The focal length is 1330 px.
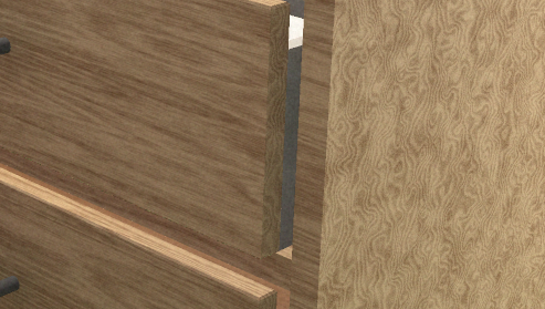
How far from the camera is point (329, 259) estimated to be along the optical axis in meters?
0.565

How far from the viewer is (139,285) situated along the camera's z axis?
24.65 inches

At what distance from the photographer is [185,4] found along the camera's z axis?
1.827 ft

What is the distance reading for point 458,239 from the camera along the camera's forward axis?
0.646 m

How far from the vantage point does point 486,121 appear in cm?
63.5

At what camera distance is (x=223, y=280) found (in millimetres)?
588

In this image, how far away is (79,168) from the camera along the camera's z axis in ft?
2.080
